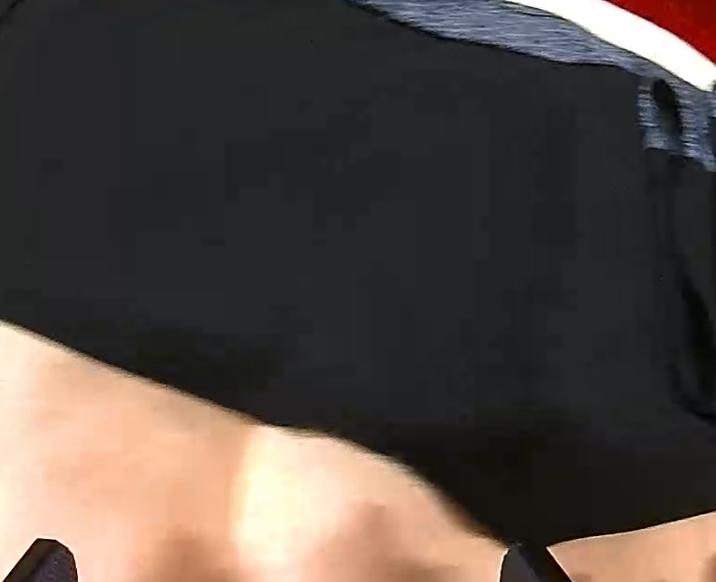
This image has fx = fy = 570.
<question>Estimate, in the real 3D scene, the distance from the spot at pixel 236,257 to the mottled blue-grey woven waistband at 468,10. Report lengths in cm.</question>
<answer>14.8 centimetres</answer>
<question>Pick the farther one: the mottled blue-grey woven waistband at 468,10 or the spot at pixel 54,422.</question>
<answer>the mottled blue-grey woven waistband at 468,10</answer>
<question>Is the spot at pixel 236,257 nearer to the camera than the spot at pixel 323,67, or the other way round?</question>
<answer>the spot at pixel 236,257</answer>
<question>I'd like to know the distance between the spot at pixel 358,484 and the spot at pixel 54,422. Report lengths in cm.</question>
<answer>9.2 centimetres</answer>
